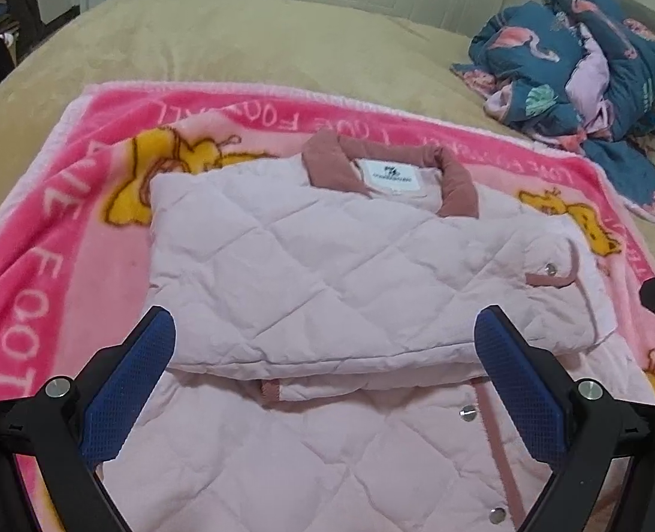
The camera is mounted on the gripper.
camera distance: the tan bed at pixel [262, 39] less than the pink cartoon blanket at pixel [23, 296]?
no
Distance of the pink quilted jacket at pixel [323, 284] from the lens in cm? Digits only.
27.9
How much farther into the scene does the point at [62, 143] lie than the point at [336, 438] in cm? Digits only.
13.4
Determine whether the point at [331, 151] or the point at [419, 441] is closer to the camera.
point at [419, 441]
Camera distance of the point at [290, 36] in cm? Digits only.
86.6
Distance of the point at [428, 320] from the lens in cm? Digits only.
27.2
